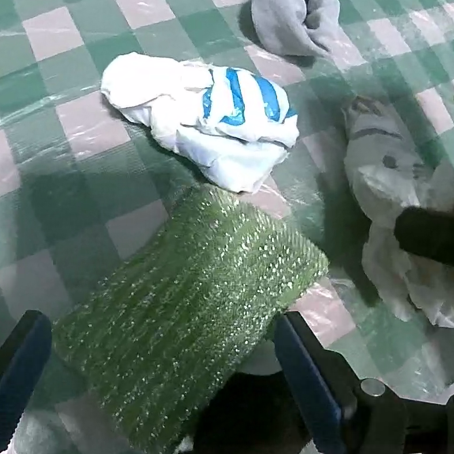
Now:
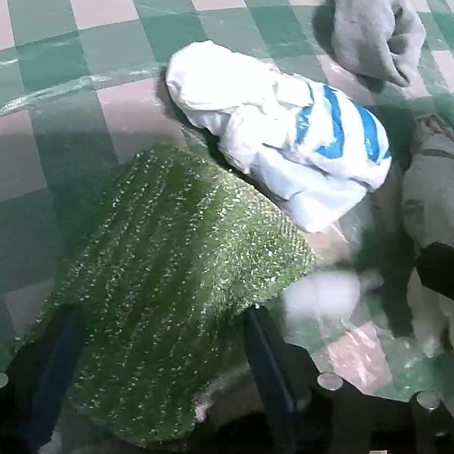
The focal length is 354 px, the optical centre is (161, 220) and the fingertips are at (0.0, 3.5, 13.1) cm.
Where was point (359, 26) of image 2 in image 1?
[271, 13]
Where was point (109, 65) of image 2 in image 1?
[64, 85]
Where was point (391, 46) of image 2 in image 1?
[307, 24]
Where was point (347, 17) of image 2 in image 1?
[260, 7]
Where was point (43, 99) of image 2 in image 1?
[15, 119]
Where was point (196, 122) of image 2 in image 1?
[132, 118]
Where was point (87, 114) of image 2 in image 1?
[50, 126]
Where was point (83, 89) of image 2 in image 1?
[45, 107]
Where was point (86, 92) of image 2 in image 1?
[47, 109]
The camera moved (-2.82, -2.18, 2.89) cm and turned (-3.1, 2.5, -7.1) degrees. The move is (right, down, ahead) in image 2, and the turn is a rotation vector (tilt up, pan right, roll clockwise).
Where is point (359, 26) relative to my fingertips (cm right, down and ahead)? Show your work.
Match in image 1: (271, 13)
Lens distortion: too large to triangulate
Estimated depth ~ 13.7 cm
Right of the camera ~ 9.9 cm
Down from the camera ~ -9.7 cm
Offset = (right, down, depth) - fingertips = (9.9, -9.7, 13.7) - (0.0, 3.5, 13.1) = (9.9, -13.2, 0.6) cm
Between the fingers? no
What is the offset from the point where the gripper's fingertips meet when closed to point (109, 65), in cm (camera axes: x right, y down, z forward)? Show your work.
Match in image 1: (64, 85)
Lens distortion: too large to triangulate
Estimated depth ~ 14.3 cm
Right of the camera ~ -2.2 cm
Down from the camera ~ -6.7 cm
Offset = (right, down, depth) - fingertips = (-2.2, -6.7, 14.3) - (0.0, 3.5, 13.1) = (-2.2, -10.2, 1.2) cm
Between the fingers? no
